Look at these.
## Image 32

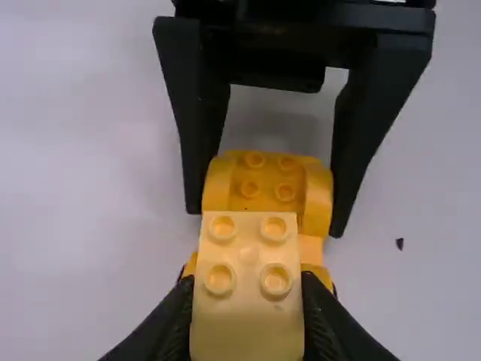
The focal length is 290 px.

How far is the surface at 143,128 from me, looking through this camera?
18.3 centimetres
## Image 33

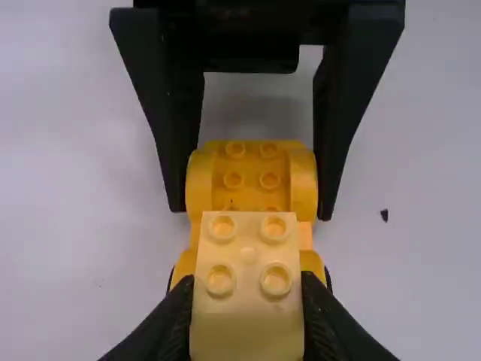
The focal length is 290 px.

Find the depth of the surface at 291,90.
18.9 centimetres
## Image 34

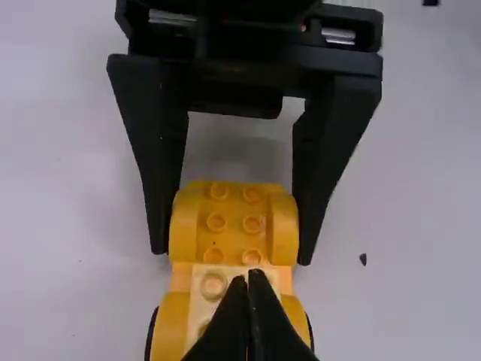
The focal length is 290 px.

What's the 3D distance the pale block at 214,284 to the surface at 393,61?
24.4 centimetres
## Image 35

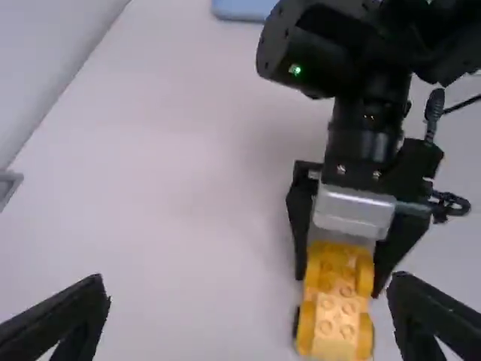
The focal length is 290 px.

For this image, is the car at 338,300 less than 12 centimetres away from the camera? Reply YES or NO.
NO
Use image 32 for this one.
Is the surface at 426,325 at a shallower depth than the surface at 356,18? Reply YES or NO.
NO
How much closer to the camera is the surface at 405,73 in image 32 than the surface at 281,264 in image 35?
18.1 centimetres
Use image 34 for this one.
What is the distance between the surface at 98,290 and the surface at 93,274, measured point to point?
0.8 centimetres
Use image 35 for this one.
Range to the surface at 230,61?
42.7 centimetres
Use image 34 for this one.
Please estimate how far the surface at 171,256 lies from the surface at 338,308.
8.3 centimetres
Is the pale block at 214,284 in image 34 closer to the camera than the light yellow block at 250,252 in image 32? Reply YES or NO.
NO
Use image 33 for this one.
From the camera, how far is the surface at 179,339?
7.1 centimetres
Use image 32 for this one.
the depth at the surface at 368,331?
12.8 centimetres
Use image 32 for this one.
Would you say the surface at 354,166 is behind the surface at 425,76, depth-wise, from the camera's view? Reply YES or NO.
NO
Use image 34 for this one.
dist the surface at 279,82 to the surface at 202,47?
3.5 centimetres
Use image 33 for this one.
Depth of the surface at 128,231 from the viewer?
14.7 centimetres
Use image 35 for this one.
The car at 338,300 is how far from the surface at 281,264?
6.8 centimetres
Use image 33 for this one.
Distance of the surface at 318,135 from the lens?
13.6 centimetres
